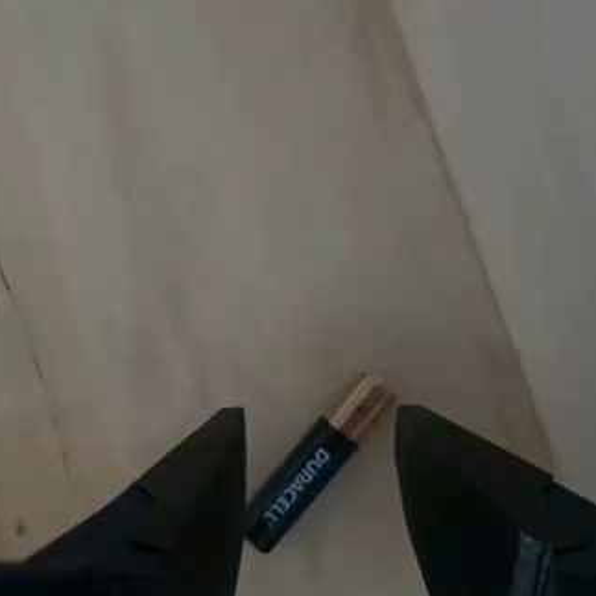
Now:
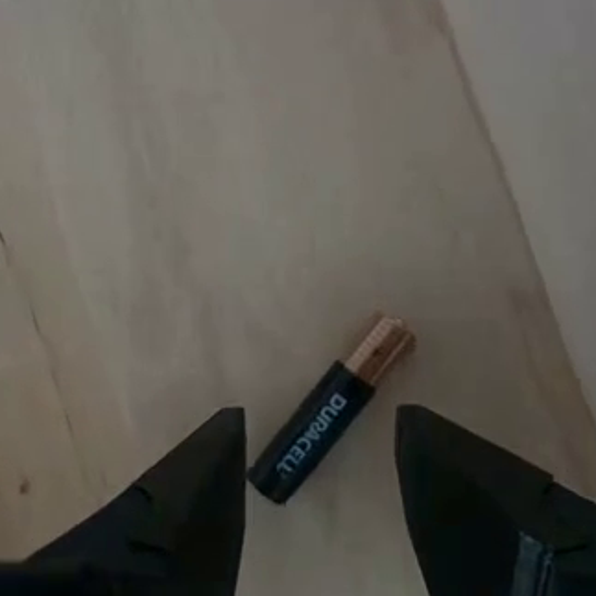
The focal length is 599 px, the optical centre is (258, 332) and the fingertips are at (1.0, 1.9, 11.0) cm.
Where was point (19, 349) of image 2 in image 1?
[21, 393]
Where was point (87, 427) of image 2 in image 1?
[84, 471]
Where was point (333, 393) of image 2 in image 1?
[317, 447]
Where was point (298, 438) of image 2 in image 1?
[284, 488]
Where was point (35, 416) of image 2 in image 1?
[35, 459]
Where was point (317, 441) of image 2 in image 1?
[301, 492]
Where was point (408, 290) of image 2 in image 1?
[388, 349]
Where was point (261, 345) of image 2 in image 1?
[249, 397]
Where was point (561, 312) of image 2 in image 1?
[532, 372]
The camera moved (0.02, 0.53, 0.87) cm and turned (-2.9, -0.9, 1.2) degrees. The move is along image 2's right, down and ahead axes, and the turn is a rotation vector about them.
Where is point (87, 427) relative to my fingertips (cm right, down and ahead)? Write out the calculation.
Match in image 1: (84, 471)
Lens distortion: small, but the point shifts too little to triangulate reliably
Depth by eye ≈ 13.4 cm
Right of the camera = (x − centre x) × depth ÷ focal length = (87 − 258) × 13.4 ÷ 599 = -3.8 cm
Down from the camera = (y − centre y) × depth ÷ focal length = (427 − 332) × 13.4 ÷ 599 = 2.1 cm
From the fingertips = (right, down, depth) − fingertips = (-3.8, 2.1, 13.4) − (1.0, 1.9, 11.0) = (-4.8, 0.2, 2.4) cm
Between the fingers? no
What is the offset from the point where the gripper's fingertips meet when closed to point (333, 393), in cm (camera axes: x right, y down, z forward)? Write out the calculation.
Match in image 1: (317, 447)
Lens distortion: small
Without the rotation = (317, 447) rotated by (2.9, 0.9, -1.2) degrees = (328, 415)
Parallax in y = 415 − 393 = 22 px
Pixels from centre = 415 − 332 = 83 px
Depth = (focal length × move down − pixels from centre × move ahead) ÷ parallax = (599 × 0.53 − 83 × 0.87) ÷ 22 = (317.47 − 72.21) ÷ 22 = 245.26 ÷ 22 = 11.1 cm
Right of the camera = (x − centre x) × depth ÷ focal length = (333 − 258) × 11.1 ÷ 599 = 1.4 cm
Down from the camera = (y − centre y) × depth ÷ focal length = (393 − 332) × 11.1 ÷ 599 = 1.1 cm
From the fingertips = (right, down, depth) − fingertips = (1.4, 1.1, 11.1) − (1.0, 1.9, 11.0) = (0.4, -0.8, 0.1) cm
Between the fingers? yes
